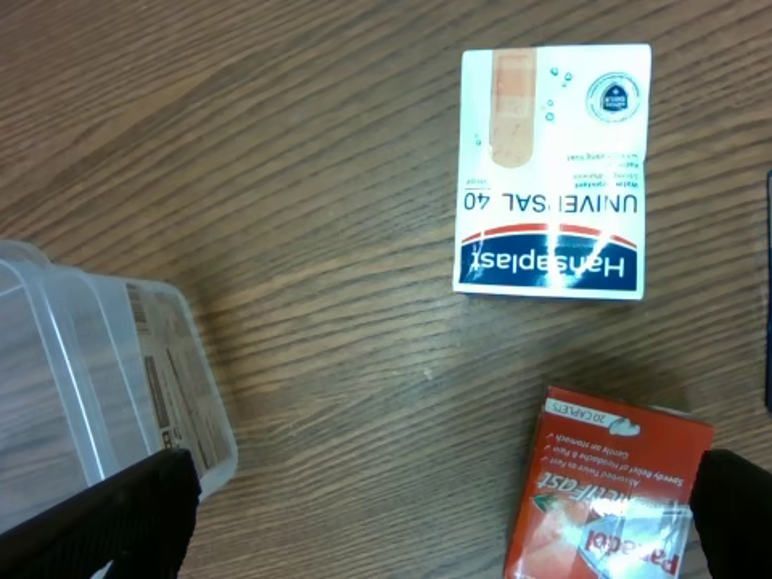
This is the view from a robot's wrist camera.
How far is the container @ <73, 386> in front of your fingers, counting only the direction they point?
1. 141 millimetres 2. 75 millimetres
2

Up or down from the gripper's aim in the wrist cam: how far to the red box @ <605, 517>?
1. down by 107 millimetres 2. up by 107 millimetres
1

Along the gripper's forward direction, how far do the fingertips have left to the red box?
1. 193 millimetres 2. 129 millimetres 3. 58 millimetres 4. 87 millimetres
4

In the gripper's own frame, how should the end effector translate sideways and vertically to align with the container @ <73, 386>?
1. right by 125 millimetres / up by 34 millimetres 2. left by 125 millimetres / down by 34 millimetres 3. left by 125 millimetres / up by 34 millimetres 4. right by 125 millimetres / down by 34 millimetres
2

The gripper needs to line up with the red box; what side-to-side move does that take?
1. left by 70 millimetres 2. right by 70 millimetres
2

